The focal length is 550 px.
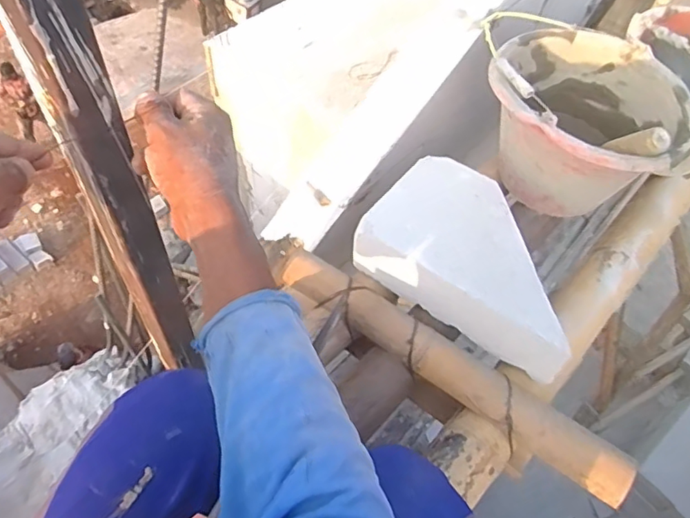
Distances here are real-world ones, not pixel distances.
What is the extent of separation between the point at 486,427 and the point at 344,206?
16.26 inches

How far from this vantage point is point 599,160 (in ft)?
2.40

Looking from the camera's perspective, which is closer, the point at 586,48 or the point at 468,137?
the point at 586,48

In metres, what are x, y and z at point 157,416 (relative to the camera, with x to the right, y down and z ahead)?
(-0.186, 0.156, 0.551)

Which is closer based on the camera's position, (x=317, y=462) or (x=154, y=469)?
(x=317, y=462)

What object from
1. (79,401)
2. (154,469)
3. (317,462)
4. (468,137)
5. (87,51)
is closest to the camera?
(317,462)

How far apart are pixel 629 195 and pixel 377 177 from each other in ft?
1.53

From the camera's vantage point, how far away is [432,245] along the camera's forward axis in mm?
740

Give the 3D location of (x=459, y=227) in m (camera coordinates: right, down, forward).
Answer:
(0.158, -0.044, 0.755)

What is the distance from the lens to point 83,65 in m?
0.35

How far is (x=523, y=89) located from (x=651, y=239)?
0.36m

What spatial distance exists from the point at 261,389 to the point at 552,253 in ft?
5.06

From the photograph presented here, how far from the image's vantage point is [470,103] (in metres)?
1.04

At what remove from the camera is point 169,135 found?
36.8 cm

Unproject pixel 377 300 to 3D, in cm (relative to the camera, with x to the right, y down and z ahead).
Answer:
(4.5, 5.8, 75.9)

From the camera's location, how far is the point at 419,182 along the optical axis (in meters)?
0.80

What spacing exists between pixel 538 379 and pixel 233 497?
0.51m

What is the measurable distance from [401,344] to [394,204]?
0.20 meters

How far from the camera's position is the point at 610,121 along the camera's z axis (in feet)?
2.94

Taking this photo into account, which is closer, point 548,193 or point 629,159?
point 629,159

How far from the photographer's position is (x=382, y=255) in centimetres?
76.6

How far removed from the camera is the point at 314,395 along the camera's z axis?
1.068ft

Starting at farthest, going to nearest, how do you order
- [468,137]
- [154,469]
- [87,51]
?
[468,137], [154,469], [87,51]
